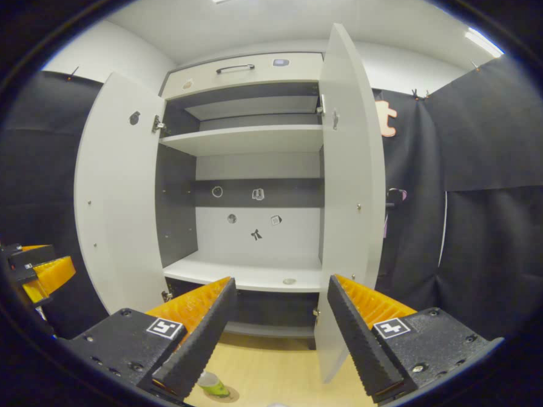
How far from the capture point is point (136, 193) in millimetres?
410

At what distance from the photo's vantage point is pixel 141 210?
1.412 ft

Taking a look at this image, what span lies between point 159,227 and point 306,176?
0.515 m

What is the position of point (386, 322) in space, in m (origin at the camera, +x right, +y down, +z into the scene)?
(0.055, 0.066, 0.064)

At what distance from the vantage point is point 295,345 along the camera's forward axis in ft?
1.615

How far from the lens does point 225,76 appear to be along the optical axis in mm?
428

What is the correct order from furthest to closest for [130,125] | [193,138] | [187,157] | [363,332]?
[187,157] → [193,138] → [130,125] → [363,332]

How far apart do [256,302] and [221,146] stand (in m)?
0.630

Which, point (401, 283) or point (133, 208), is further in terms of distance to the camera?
point (401, 283)

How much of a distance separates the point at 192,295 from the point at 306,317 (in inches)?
24.19

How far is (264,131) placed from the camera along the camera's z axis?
17.74 inches

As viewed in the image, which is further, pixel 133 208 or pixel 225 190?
pixel 225 190

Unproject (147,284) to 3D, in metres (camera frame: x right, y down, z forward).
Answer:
(-0.351, 0.255, 0.420)

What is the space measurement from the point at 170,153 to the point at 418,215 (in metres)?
1.132

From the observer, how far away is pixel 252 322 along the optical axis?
1.786ft

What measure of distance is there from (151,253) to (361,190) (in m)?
0.542

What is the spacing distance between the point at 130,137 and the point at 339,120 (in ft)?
1.525

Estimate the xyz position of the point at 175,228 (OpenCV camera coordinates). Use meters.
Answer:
(-0.323, 0.096, 0.592)

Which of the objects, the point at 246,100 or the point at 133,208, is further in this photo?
the point at 246,100

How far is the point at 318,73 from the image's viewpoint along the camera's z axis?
0.398m

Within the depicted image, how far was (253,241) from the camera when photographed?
2.292 ft

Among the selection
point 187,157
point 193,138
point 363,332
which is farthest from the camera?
point 187,157

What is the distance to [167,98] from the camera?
0.447m
